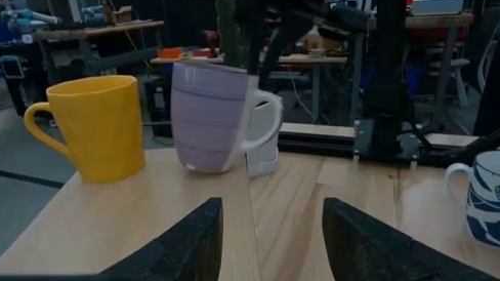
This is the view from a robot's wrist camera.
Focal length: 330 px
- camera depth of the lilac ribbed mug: 31.7 cm.
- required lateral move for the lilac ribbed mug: Left.
